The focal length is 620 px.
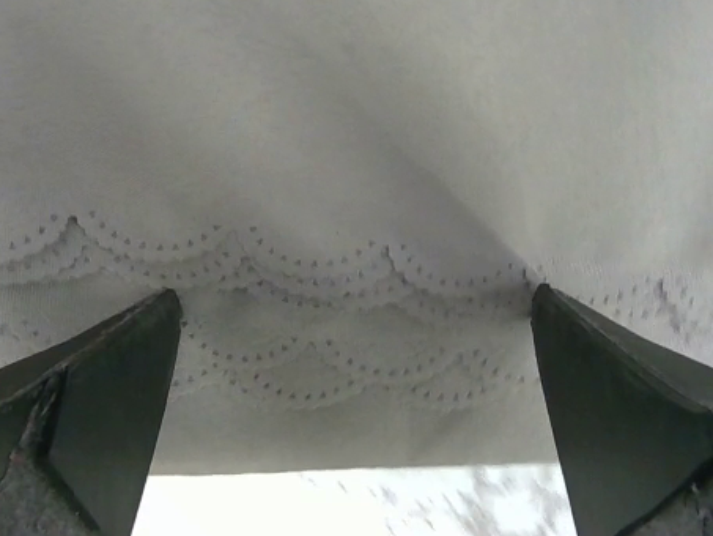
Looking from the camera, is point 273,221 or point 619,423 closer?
point 619,423

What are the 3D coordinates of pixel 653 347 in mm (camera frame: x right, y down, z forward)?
(50, 13, 104)

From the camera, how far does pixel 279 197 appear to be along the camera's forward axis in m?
0.141

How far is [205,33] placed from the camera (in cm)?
12.8

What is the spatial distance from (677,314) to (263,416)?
10.5 centimetres

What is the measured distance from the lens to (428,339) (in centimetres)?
15.4

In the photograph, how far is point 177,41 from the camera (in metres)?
0.128

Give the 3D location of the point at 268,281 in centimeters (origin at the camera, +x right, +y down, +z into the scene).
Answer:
(-2.1, 0.3, 14.7)

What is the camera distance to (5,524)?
0.262ft

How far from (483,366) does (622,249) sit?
0.145 feet

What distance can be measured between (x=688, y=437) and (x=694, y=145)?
0.080m

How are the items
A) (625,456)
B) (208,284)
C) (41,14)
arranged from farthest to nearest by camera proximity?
1. (208,284)
2. (41,14)
3. (625,456)

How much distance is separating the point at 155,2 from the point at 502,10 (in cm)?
7.2

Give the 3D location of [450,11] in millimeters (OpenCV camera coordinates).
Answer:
(19, -52, 123)

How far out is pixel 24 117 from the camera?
13.4cm

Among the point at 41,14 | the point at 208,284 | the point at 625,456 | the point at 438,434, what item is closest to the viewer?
the point at 625,456

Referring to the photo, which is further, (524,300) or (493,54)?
(524,300)

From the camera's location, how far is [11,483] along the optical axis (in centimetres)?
8.1

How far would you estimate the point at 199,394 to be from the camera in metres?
0.158

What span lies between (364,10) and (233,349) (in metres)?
0.084

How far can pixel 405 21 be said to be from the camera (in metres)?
0.123

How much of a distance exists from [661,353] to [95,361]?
9.4 cm
